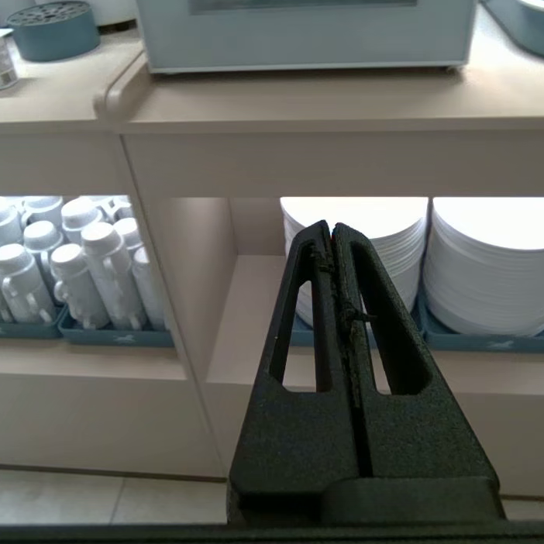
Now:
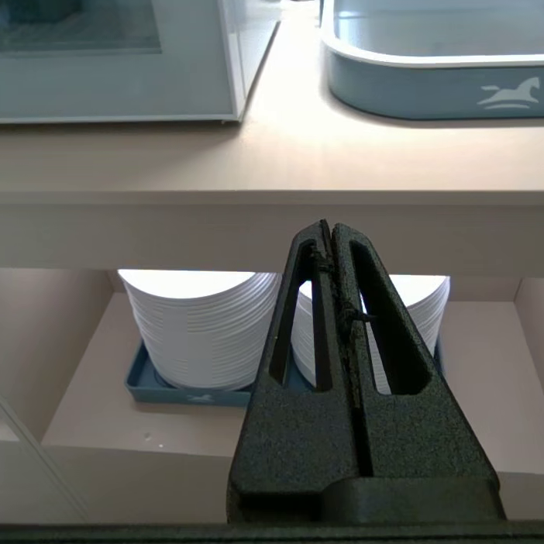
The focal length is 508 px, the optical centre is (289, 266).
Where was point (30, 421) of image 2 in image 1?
[198, 358]
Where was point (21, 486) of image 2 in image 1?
[168, 428]
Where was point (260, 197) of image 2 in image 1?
[512, 123]
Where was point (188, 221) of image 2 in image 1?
[440, 147]
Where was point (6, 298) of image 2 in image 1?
[191, 243]
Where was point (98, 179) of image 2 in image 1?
[365, 111]
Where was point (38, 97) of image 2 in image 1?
[292, 46]
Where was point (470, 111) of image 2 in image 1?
out of view
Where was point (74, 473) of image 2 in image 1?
[226, 412]
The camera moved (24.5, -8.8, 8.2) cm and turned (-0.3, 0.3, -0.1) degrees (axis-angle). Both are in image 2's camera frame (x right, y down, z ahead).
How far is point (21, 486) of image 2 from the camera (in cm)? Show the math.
In image 1: (168, 428)
Lens distortion: small
With the camera's turn undone = (168, 428) rotated by (0.3, -0.3, 0.1) degrees = (165, 425)
Disparity in x = 165 - 21 = 144 px
Pixels from centre = 165 - 289 = -124 px
Depth = (focal length × move right - pixels from centre × move ahead) / disparity = (508 × 24.5 - (-124) × 8.2) / 144 = (12446 - (-1016.8)) / 144 = 13462.8 / 144 = 93.5 cm
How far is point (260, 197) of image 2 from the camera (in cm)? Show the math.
In image 1: (512, 123)
Lens distortion: small
With the camera's turn undone = (512, 123) rotated by (0.3, -0.3, 0.1) degrees = (509, 121)
Disparity in x = 509 - 260 = 249 px
Pixels from centre = 509 - 289 = 220 px
Depth = (focal length × move right - pixels from centre × move ahead) / disparity = (508 × 24.5 - 220 × 8.2) / 249 = (12446 - 1804) / 249 = 10642 / 249 = 42.7 cm
